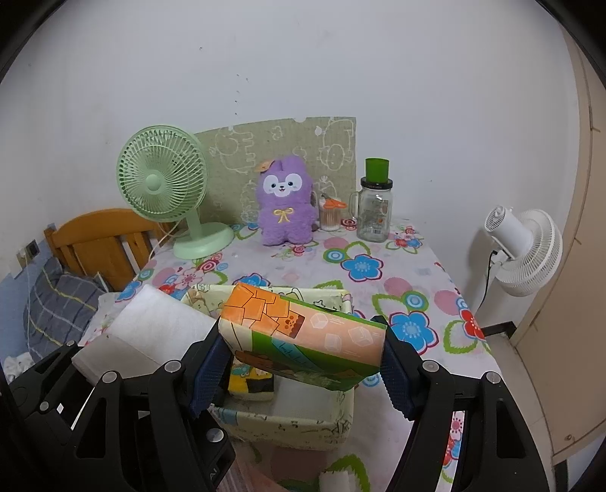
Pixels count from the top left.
(1) Measure the straight-line distance from the fabric storage box at <303, 424> to the spot at <318, 366>.
A. 48 millimeters
B. 84 millimeters
Solution: B. 84 millimeters
(2) For this image, determine the depth of the fabric storage box at <303, 424>.
A. 64 millimeters
B. 135 millimeters
C. 93 millimeters
Solution: B. 135 millimeters
(3) How far from the camera would you say the spot at <314, 140> is?
A. 360 millimeters
B. 552 millimeters
Solution: B. 552 millimeters
